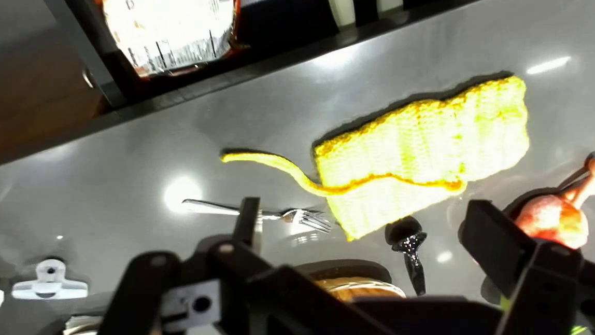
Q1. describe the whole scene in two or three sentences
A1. A shiny grey counter is seen from above, with a yellow knitted cloth, a fork, a black utensil, a white clip and a reddish round item on it. Black gripper parts cover some of the bottom of the view. Along the top left there's a dark open space, maybe a drawer, with a package in it.

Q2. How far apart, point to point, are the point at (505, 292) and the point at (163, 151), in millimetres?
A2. 385 mm

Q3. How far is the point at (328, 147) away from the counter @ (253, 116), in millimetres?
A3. 98 mm

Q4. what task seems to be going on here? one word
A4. Unclear

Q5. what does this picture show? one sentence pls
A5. A robot gripper over a grey counter with a yellow knitted cloth and assorted kitchen items lying around.

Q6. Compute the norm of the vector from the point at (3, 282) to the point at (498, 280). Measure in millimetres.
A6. 602 mm

